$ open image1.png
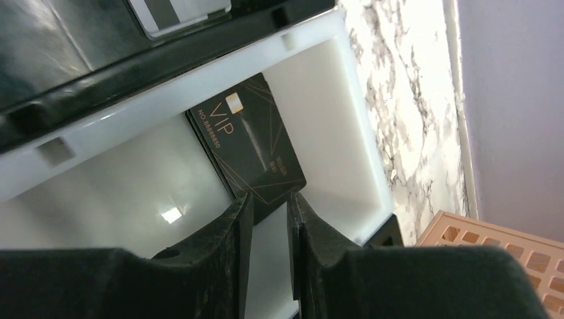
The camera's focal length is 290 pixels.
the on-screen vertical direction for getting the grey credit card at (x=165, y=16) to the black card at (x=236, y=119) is down
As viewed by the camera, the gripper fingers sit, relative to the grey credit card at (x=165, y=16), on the right.
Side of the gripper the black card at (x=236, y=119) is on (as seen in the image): left
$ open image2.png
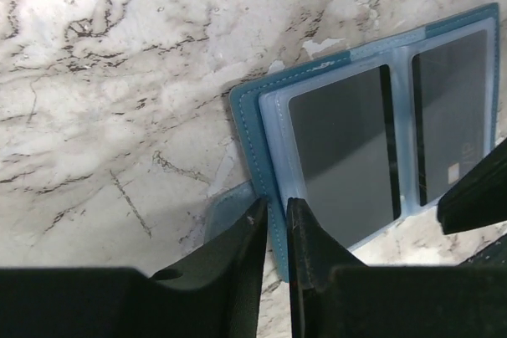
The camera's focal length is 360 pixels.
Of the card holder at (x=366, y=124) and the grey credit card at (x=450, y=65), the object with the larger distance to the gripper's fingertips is the grey credit card.
